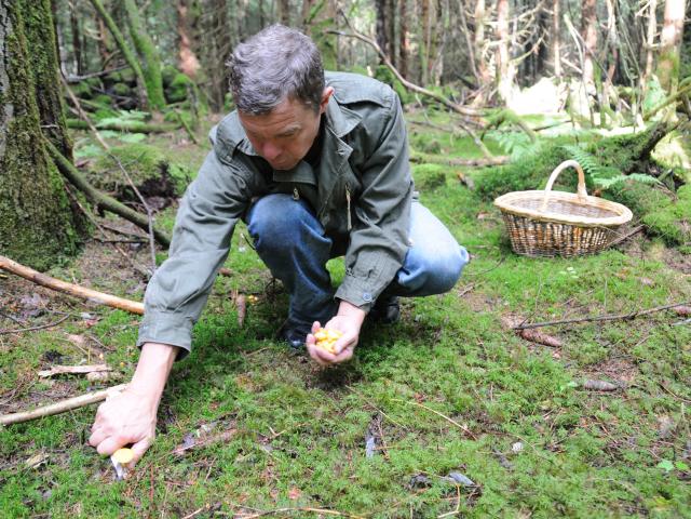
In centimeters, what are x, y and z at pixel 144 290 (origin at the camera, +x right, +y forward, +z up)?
(-116, 326, -18)

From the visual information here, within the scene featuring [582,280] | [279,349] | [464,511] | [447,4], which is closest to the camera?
[464,511]

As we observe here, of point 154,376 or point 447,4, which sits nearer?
point 154,376

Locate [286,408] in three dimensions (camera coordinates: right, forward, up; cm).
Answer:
(-23, 226, -59)

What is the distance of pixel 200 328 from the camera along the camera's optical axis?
286 centimetres

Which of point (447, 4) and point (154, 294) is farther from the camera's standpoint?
point (447, 4)

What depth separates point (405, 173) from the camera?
244 cm

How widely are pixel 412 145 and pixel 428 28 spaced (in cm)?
761

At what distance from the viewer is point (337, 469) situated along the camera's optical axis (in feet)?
6.40

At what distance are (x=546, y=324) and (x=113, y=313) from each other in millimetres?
2271

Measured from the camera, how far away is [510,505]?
175 centimetres

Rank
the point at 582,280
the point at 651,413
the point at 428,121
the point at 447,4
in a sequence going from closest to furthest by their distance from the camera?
the point at 651,413 < the point at 582,280 < the point at 428,121 < the point at 447,4

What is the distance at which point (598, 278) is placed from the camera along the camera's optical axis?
11.0 feet

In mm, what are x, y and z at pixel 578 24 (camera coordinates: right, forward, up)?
(8590, 20891, 8670)

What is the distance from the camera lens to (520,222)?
3789 millimetres

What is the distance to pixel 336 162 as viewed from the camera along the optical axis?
2281mm

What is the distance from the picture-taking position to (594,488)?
5.96ft

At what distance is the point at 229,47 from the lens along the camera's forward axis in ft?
50.0

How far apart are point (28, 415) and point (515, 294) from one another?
8.33 feet

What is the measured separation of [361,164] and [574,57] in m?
27.1

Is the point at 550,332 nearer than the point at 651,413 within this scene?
No

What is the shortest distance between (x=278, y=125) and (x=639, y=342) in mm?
2050

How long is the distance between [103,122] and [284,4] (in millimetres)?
8180
